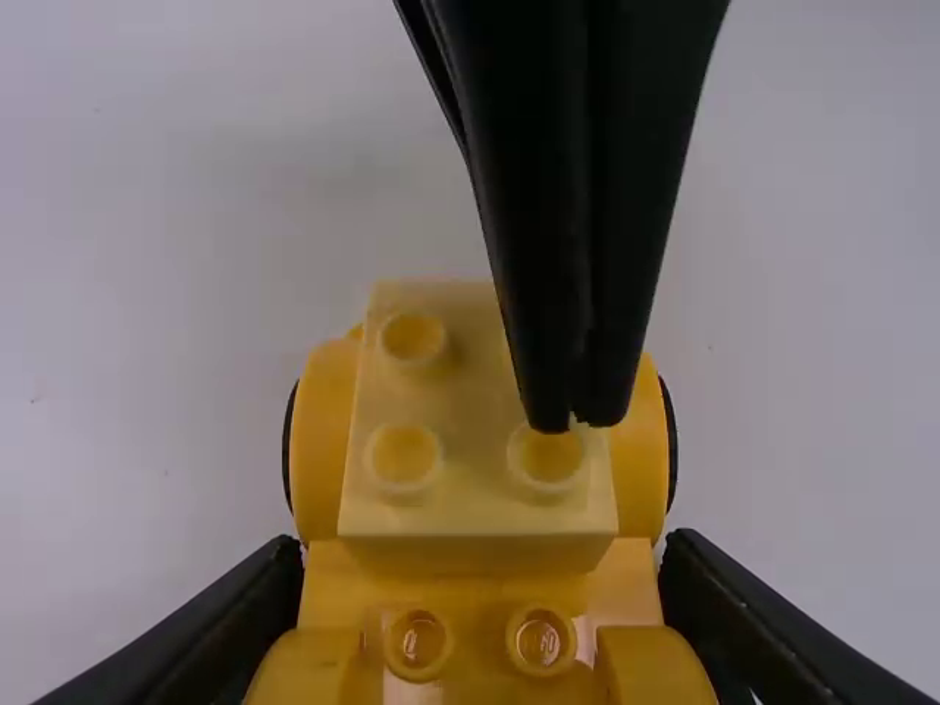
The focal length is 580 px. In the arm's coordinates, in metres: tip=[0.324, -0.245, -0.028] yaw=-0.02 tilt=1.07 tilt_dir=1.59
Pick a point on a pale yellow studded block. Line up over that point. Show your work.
Pale yellow studded block: at (456, 514)
Where the gripper would land: (485, 566)
Error right in the picture: about -0.001 m
Error up in the picture: about -0.003 m
Picture right, in the arm's axes = (cos(yaw), sin(yaw)) = (cos(-0.02), sin(-0.02)) = (1.000, -0.020)
Picture up, in the arm's axes = (-sin(yaw), cos(yaw)) = (0.020, 1.000)
Move = error right * picture right + error up * picture up = -0.001 * (1.000, -0.020) + (-0.003) * (0.020, 1.000) = (-0.001, -0.003) m
Goal = tip + move = (0.324, -0.245) + (-0.001, -0.003) = (0.323, -0.248) m
Length of the move = sqrt((-0.001)^2 + (-0.003)^2) = 0.003 m
Lined up before the move (within 0.02 m)? 0.003 < 0.02, so yes
